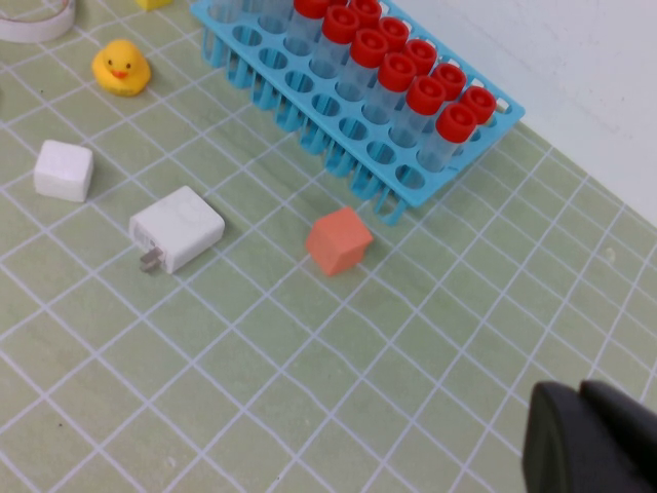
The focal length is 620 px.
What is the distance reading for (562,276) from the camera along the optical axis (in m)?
0.560

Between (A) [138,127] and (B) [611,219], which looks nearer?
(A) [138,127]

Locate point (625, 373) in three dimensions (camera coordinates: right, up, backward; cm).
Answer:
(25.6, -10.0, -52.5)

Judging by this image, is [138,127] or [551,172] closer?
[138,127]

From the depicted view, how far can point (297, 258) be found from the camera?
48.2 centimetres

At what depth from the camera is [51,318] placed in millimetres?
398

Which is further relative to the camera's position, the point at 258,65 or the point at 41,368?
the point at 258,65

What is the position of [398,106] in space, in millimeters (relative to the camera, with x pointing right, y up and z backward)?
(64, 120, -505)

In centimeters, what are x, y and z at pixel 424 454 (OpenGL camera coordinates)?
(7.2, -13.9, -43.0)

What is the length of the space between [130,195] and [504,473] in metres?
0.337

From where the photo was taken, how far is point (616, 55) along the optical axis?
572 mm

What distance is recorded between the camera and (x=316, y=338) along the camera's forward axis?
1.477ft

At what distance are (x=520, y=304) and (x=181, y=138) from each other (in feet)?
1.036

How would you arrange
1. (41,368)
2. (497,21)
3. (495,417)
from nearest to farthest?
(41,368) < (495,417) < (497,21)

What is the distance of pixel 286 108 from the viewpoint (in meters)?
0.549

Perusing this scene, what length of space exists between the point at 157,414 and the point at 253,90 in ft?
0.969

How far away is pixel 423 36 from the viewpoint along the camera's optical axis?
0.628 m

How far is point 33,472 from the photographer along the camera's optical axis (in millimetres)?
351

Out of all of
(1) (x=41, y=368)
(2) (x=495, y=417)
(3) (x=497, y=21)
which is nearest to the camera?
(1) (x=41, y=368)

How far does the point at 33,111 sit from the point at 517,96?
46.1 centimetres

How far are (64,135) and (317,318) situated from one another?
237mm

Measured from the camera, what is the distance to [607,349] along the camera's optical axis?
533mm

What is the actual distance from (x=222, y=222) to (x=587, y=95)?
389mm
